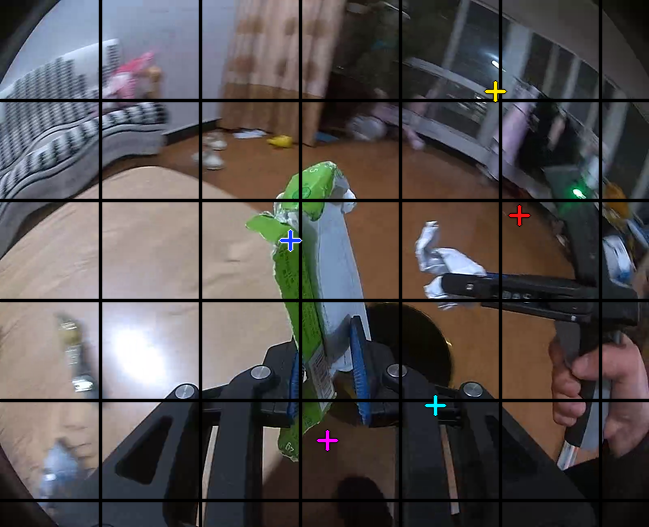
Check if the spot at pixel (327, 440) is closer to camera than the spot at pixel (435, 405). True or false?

False.

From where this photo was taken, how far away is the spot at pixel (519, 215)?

184.3 cm.

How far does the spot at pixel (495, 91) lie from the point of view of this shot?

194.2 cm.

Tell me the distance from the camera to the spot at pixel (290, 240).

8.2 cm.

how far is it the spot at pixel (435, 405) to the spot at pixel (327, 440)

57.3 cm.

